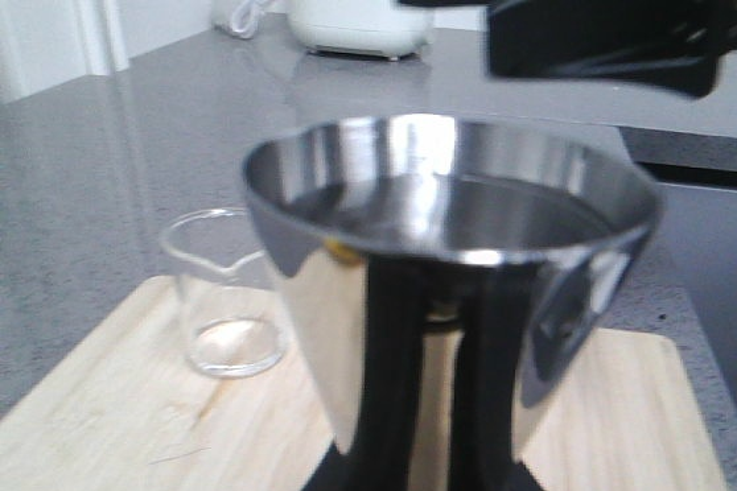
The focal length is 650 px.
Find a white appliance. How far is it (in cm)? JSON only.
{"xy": [362, 27], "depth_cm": 91.8}
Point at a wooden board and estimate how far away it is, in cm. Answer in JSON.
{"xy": [145, 467], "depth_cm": 23.9}
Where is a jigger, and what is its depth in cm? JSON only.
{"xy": [451, 254], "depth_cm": 5.8}
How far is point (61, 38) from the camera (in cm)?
72.9
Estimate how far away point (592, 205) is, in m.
0.095
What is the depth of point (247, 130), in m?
0.642
